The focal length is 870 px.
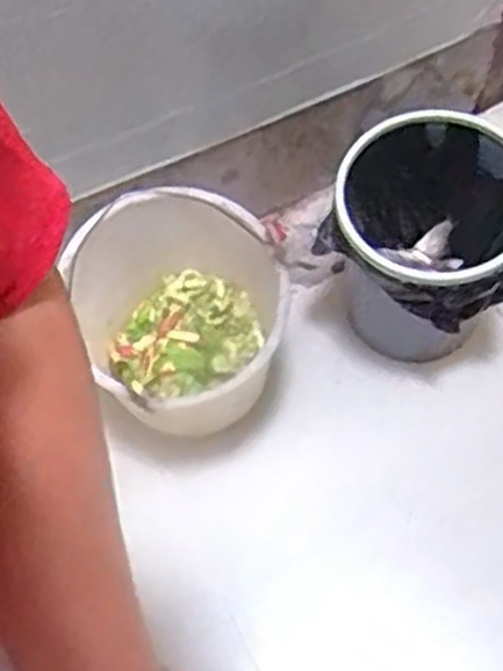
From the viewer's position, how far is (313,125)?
1.380m

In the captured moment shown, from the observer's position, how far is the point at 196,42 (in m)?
1.250

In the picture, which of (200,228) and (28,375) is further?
(200,228)

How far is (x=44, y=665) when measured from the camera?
0.354 m

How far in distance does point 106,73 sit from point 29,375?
1000 millimetres

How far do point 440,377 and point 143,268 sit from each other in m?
0.485

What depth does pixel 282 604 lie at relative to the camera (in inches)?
46.51

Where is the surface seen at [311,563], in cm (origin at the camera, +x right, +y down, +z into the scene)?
(8.7, 32.7, 122.7)

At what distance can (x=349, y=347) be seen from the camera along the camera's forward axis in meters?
1.373

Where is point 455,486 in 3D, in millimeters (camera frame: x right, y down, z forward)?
(308, 229, 1289)

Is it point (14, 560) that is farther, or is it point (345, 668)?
point (345, 668)

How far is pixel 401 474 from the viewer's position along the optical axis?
130.1 centimetres

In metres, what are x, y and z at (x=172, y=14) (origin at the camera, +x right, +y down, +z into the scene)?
(-0.107, -0.441, 1.227)

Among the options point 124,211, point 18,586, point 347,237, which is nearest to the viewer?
point 18,586

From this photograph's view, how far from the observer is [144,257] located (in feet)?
4.260

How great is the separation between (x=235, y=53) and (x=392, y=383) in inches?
21.37

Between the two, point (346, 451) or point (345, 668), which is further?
point (346, 451)

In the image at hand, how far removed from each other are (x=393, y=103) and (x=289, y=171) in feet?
0.656

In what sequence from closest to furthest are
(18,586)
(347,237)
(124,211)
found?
(18,586) → (347,237) → (124,211)

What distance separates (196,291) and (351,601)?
49.9 cm

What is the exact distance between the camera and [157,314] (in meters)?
1.304

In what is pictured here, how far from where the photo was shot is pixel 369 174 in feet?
4.418

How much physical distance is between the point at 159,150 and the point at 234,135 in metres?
0.116
